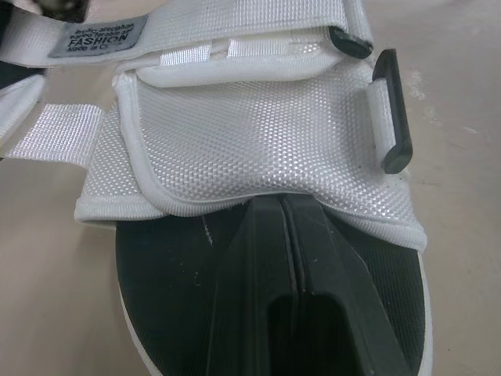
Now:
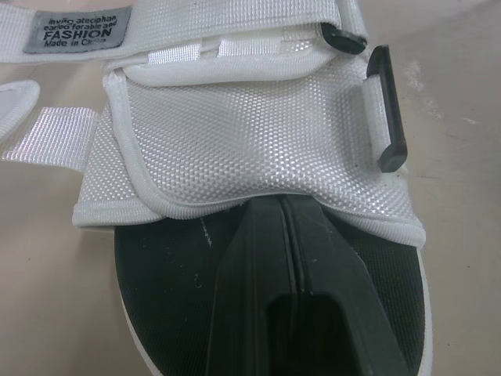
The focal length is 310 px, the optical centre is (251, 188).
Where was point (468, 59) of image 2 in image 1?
[469, 70]
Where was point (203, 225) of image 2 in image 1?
[205, 224]
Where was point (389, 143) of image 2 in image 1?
[394, 144]
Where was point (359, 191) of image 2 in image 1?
[361, 192]
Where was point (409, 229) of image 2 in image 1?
[409, 233]
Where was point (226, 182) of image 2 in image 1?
[229, 180]
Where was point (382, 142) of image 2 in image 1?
[387, 144]
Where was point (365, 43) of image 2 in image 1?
[371, 48]
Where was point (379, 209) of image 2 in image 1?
[380, 211]
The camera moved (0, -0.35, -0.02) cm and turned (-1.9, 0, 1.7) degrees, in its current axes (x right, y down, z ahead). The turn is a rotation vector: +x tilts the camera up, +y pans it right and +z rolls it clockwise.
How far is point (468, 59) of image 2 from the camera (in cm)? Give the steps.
Match in image 1: (469, 70)
Lens distortion: small
With the camera's turn undone = (469, 70) rotated by (1.9, 0, -1.7) degrees = (468, 52)
Parallax in y = 52 - 59 = -7 px, too small to triangulate
Estimated depth ≈ 16.0 cm
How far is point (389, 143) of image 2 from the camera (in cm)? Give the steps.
Match in image 1: (394, 144)
Lens distortion: small
With the camera's turn undone = (394, 144) rotated by (1.9, 0, -1.7) degrees = (393, 129)
Parallax in y = 129 - 143 = -14 px
Pixels from centre = 129 - 188 = -59 px
Depth = (focal length × move down - pixels from centre × move ahead) / parallax = (310 × (-0.35) - (-59) × (-0.02)) / (-14) = (-108.5 - 1.18) / (-14) = -109.68 / (-14) = 7.8 cm
